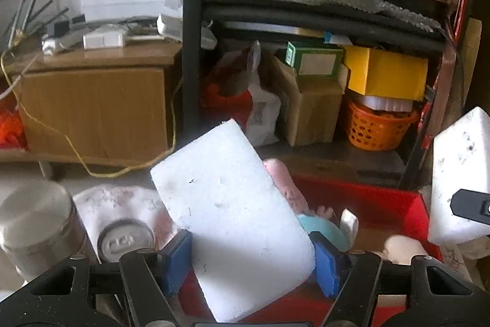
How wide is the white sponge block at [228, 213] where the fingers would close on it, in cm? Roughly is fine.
The white sponge block at [228, 213]: about 5 centimeters.
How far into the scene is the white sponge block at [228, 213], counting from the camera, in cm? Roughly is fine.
Estimated at 14 centimeters.
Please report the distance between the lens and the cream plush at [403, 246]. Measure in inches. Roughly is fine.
That's 11 inches.
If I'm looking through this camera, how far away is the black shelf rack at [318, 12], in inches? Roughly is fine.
That's 20 inches.
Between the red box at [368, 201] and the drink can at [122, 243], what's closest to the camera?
The drink can.
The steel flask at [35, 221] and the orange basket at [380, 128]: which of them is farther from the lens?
The orange basket is more distant.
